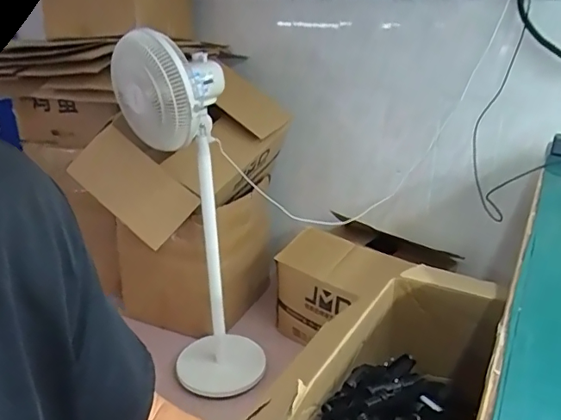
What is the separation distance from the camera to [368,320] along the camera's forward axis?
2.854 feet

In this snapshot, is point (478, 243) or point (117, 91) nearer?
point (117, 91)

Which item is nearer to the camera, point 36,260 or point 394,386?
point 36,260

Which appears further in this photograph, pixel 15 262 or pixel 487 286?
pixel 487 286

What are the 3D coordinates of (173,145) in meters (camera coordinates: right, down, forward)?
(-0.260, -0.156, 1.186)

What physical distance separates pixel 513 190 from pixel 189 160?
893mm

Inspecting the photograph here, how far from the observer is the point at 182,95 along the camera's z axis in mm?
1114

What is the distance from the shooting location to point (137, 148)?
154.5 cm

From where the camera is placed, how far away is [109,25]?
5.846 feet

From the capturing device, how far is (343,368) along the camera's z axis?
80.7 cm

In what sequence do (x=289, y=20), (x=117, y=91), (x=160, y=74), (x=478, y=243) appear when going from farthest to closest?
(x=289, y=20)
(x=478, y=243)
(x=117, y=91)
(x=160, y=74)

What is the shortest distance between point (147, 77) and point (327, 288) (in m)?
0.831

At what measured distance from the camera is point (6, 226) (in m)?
0.239

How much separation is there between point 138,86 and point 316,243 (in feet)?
3.356

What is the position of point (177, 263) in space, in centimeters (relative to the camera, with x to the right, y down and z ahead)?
(-37.5, 19.5, 176.5)

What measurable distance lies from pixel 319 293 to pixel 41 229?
1.364m

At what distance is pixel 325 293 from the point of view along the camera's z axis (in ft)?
5.095

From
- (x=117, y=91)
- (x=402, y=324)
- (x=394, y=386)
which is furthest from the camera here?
(x=117, y=91)

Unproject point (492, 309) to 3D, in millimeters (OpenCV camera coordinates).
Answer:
(391, 183, 898)

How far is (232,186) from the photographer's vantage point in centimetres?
167.4

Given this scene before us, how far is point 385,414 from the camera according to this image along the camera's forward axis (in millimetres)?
744

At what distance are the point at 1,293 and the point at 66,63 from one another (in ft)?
4.725

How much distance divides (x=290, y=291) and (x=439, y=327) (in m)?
0.797
